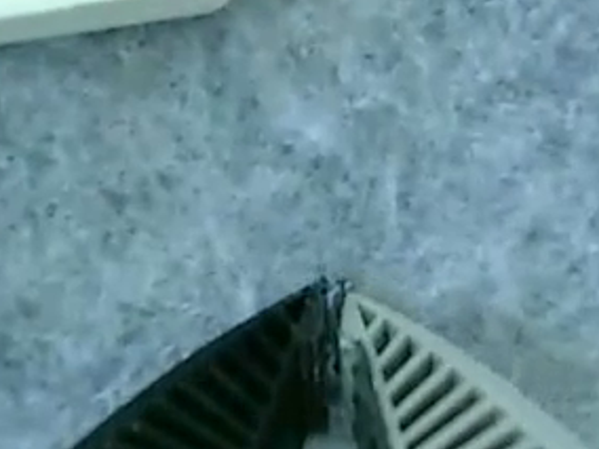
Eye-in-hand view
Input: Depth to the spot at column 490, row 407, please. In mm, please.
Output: about 102 millimeters
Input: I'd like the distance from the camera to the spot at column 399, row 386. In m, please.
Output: about 0.11 meters
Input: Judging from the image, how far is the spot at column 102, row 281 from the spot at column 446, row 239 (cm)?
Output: about 4 centimeters
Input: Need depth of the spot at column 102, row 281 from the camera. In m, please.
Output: about 0.12 meters
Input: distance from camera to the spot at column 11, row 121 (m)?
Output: about 0.12 meters
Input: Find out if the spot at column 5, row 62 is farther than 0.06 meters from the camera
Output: yes
